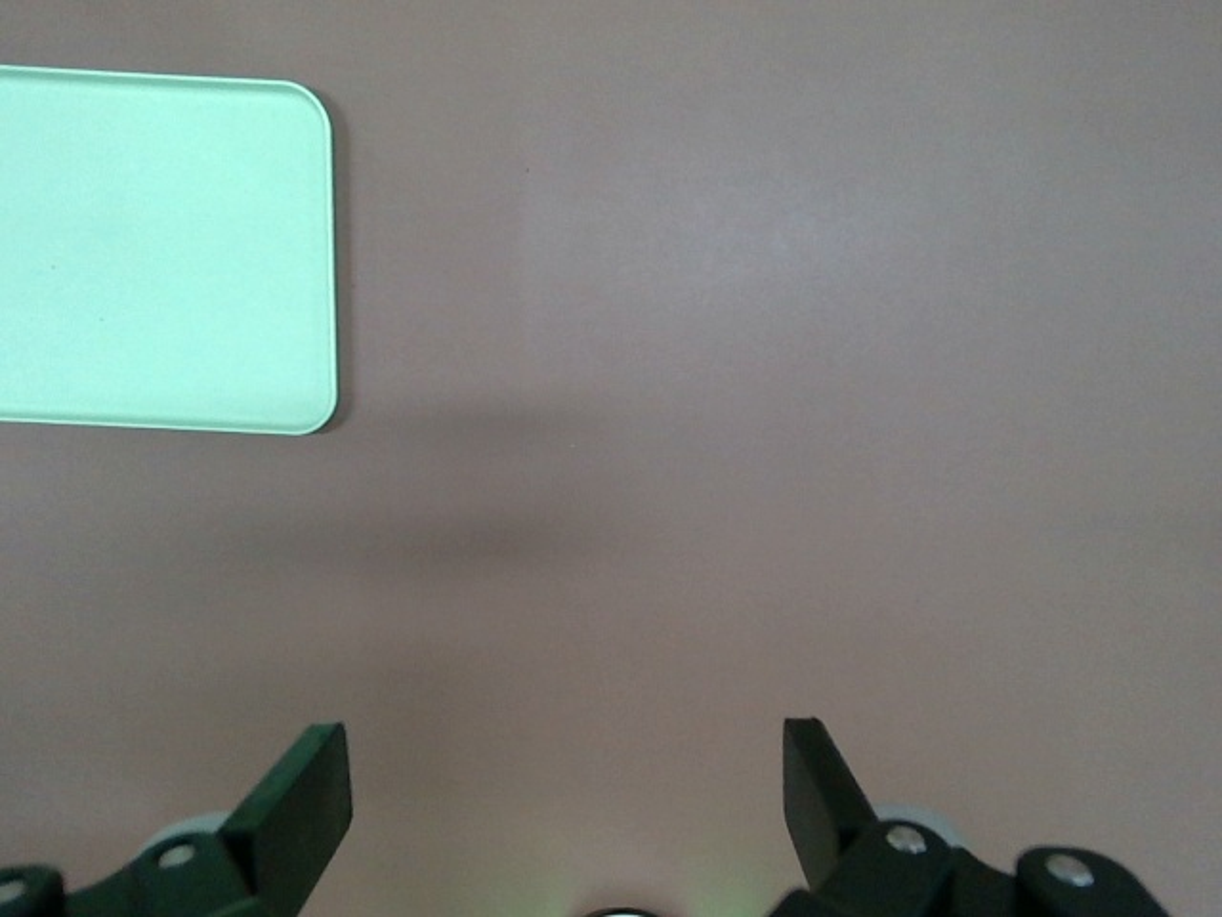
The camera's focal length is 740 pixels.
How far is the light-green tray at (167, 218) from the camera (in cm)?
56.6
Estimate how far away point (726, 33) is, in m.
0.540
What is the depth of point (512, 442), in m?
0.605
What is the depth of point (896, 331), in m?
0.582
